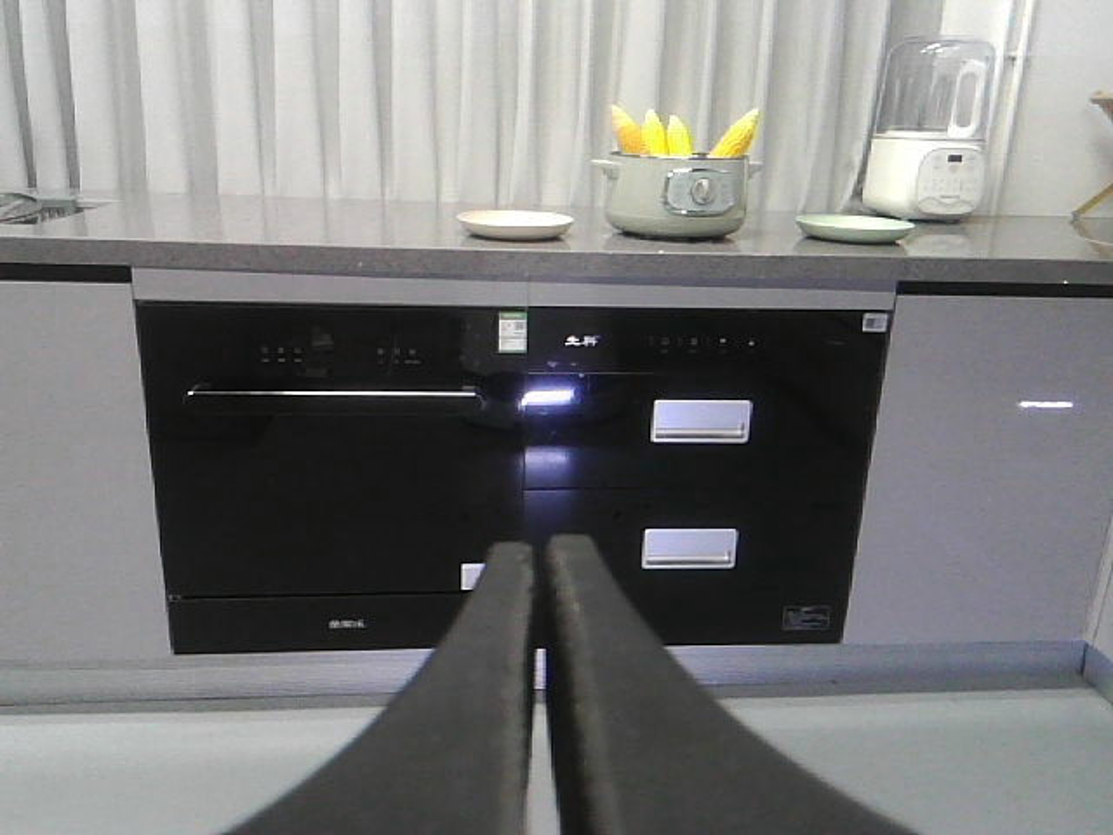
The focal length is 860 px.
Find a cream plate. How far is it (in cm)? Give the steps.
Position in the image: (517, 223)
Opposite edges: (459, 225), (571, 225)
Apparent size = 571 - 459 = 112 px
Physical size ≈ 17.9 cm
Depth = focal length · physical size / apparent size = 860 · 17.9 / 112 = 137.4 cm
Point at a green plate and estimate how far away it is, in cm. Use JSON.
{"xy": [854, 227], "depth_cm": 153.6}
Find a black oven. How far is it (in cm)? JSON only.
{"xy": [331, 470], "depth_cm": 137.0}
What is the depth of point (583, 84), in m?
1.80
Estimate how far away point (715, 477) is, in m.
1.45
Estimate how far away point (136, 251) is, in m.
1.25
